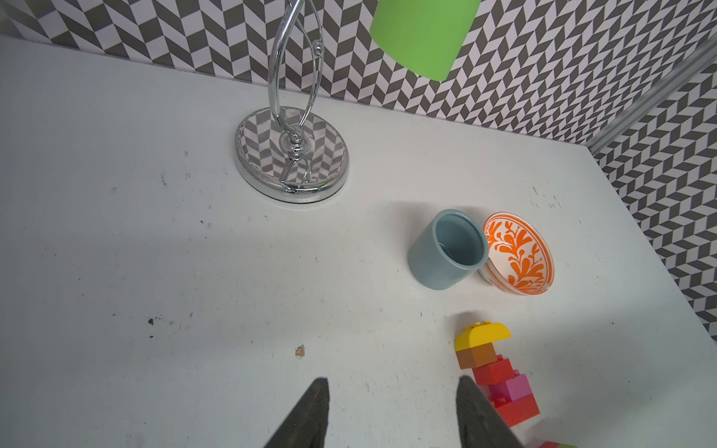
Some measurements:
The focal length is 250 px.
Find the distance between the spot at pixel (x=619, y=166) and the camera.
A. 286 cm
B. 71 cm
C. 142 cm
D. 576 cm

B.

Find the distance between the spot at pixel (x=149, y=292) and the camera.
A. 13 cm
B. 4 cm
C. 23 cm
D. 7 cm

C.

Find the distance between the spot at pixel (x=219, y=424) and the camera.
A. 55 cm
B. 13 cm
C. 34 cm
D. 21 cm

D.

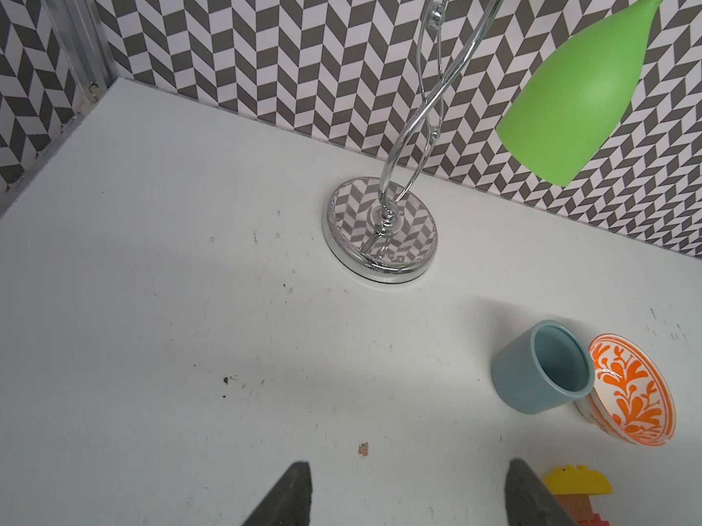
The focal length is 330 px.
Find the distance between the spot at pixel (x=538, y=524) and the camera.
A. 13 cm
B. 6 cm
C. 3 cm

B.

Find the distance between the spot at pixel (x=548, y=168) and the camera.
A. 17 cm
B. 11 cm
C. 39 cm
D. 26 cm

D.

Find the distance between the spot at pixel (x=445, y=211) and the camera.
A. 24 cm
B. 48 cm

B.

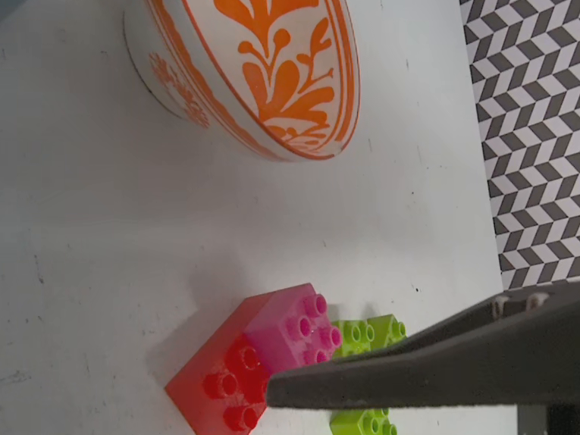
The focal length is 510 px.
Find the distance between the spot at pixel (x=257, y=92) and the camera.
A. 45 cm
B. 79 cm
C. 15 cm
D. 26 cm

D.

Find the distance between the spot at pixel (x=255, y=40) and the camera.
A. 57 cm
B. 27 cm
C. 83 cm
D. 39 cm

B.

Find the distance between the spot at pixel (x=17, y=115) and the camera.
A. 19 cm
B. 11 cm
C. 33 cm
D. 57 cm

A.

